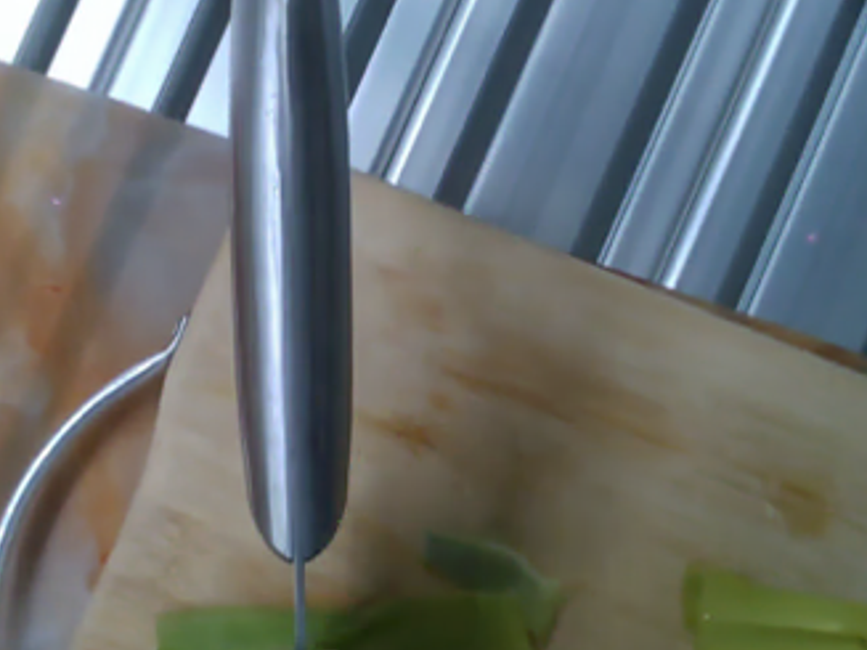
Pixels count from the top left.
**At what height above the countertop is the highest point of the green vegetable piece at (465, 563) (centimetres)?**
2.0 cm.

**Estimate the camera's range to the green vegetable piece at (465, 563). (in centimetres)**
29.8 cm.

